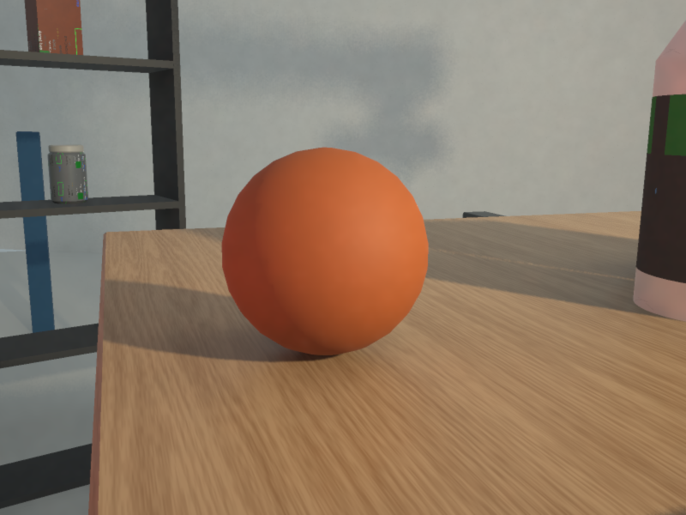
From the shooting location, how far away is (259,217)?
0.190 m

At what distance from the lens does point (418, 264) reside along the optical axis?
19.9 cm

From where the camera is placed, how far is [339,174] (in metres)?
0.192

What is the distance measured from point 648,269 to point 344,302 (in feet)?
0.499

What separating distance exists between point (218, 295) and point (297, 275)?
0.385 ft

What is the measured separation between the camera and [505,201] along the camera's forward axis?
142.55 inches

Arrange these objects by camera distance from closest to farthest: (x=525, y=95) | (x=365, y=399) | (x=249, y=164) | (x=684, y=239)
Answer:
(x=365, y=399)
(x=684, y=239)
(x=525, y=95)
(x=249, y=164)

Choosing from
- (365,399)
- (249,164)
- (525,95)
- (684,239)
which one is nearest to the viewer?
(365,399)

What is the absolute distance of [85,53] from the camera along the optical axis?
3.937 m

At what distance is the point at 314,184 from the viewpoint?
18.9 centimetres

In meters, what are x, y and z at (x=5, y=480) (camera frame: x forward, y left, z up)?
(1.469, 0.748, -0.493)

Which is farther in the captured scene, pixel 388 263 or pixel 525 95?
pixel 525 95

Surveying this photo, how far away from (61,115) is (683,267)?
4.300 m

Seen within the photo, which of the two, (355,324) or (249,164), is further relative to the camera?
(249,164)

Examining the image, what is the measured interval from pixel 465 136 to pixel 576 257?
3.317m

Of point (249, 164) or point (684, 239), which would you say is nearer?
point (684, 239)

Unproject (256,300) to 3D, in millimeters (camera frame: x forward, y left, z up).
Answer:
(193, 25, -13)

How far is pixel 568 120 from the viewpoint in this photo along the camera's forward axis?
348.1 cm

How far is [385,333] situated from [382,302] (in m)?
0.018

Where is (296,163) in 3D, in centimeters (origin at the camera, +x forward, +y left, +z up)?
(19.7, 1.4, 2.8)

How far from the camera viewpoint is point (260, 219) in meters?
0.190

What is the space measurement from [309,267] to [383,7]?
3638 millimetres

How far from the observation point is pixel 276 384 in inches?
7.58
